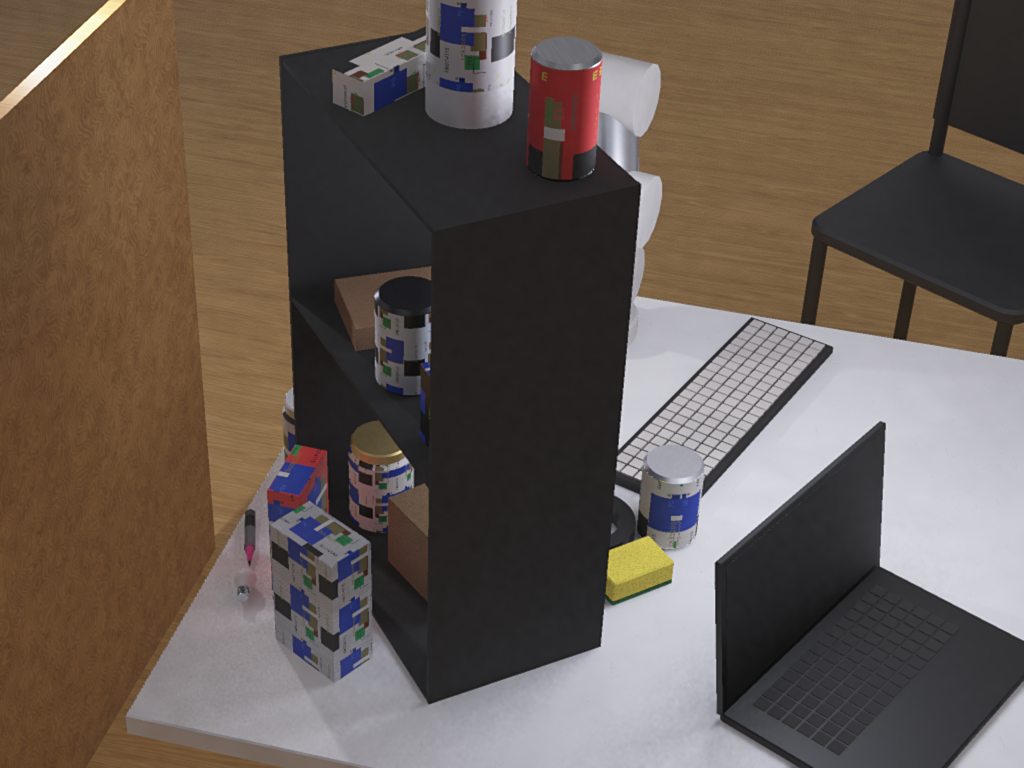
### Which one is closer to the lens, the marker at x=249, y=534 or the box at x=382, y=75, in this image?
the box

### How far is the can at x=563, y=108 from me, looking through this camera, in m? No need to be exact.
1.7 m

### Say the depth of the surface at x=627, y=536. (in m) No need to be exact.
2.2 m

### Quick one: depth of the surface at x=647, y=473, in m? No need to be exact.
2.2 m

